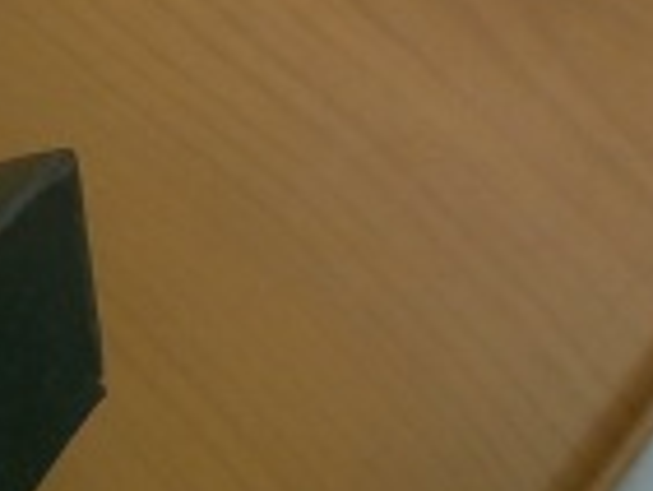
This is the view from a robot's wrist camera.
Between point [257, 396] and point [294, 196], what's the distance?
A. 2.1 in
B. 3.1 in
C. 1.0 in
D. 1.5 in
D
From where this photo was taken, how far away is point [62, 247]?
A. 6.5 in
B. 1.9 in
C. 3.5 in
C
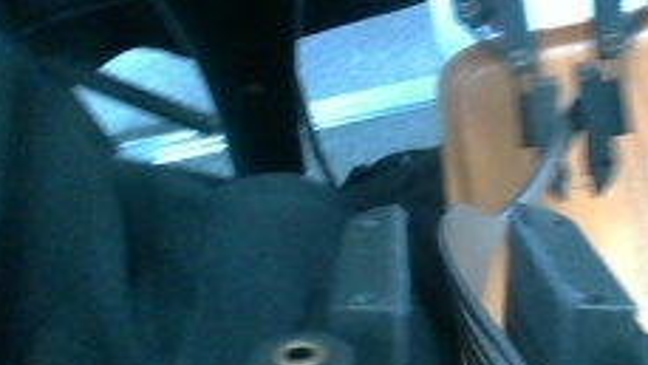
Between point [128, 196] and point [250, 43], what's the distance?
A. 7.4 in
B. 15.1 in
A
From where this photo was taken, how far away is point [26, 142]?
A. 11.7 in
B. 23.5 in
A
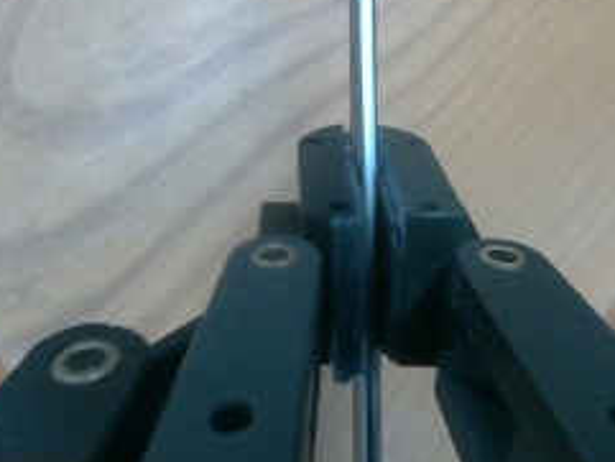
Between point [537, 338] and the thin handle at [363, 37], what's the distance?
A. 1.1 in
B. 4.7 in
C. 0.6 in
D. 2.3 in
D
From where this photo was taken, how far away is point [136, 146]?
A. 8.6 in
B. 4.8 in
B
